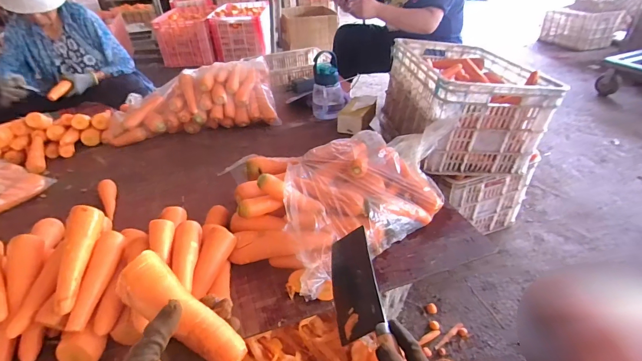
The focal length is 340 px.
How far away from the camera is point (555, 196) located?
1.290 metres

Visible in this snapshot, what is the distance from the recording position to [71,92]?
1.396 metres

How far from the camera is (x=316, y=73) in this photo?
115.8 cm

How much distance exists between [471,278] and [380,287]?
525mm

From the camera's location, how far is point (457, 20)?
154.5cm

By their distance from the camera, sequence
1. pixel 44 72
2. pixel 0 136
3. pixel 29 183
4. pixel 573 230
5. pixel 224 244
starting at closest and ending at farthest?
pixel 224 244
pixel 29 183
pixel 0 136
pixel 573 230
pixel 44 72

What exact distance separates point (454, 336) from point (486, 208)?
42.9 centimetres

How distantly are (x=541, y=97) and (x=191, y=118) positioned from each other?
102.0cm

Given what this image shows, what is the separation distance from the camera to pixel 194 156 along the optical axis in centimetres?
105.9

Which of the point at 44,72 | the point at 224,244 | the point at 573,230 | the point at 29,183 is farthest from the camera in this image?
the point at 44,72

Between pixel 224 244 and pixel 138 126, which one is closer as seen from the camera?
pixel 224 244

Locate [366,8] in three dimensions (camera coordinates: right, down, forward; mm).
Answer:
(191, -718, 1425)

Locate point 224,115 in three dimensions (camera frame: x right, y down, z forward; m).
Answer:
(-0.326, -0.219, 1.153)

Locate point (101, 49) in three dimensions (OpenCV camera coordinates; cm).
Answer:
(-97.1, -58.2, 151.6)

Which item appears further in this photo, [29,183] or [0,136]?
[0,136]

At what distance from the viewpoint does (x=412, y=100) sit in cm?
104.0

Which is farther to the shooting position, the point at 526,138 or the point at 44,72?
the point at 44,72

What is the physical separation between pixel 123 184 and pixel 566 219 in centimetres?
142.2

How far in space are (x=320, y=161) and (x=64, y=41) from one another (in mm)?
1368

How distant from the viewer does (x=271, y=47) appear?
212.9cm

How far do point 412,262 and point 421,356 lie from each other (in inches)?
11.47

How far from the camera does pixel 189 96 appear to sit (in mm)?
1132

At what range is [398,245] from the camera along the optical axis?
0.731 m
